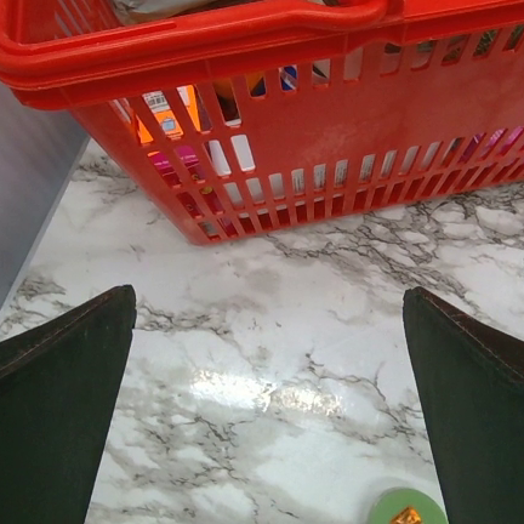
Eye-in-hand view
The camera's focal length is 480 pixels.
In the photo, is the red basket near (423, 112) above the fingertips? Yes.
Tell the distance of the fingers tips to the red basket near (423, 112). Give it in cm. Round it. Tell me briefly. The red basket near (423, 112) sits 17 centimetres from the gripper's fingertips.
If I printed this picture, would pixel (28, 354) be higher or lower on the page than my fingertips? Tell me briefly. In the picture, pixel (28, 354) appears lower than the fingertips.
